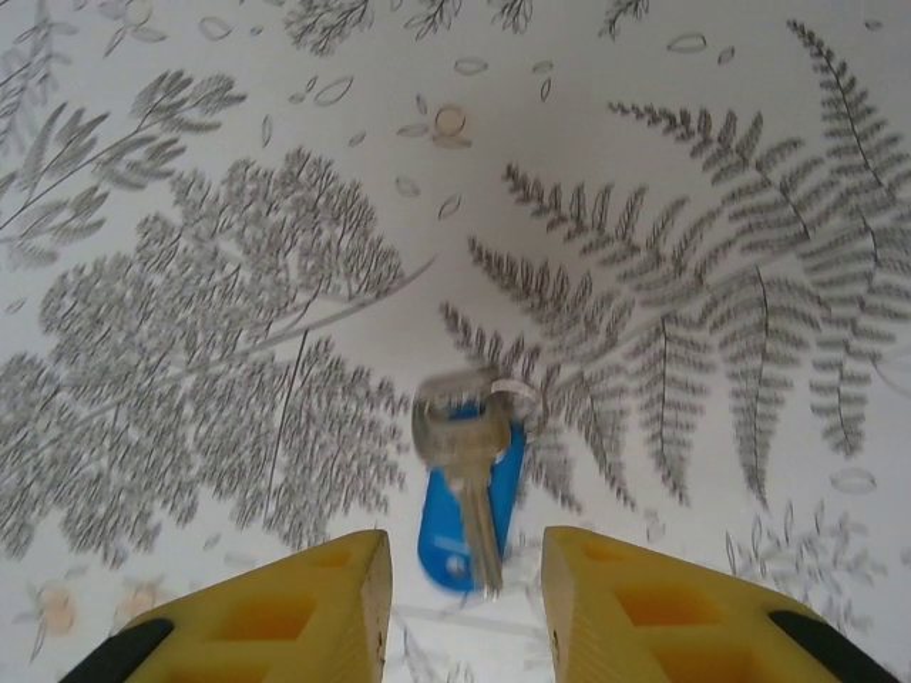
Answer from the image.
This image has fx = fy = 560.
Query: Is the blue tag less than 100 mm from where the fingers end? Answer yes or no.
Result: yes
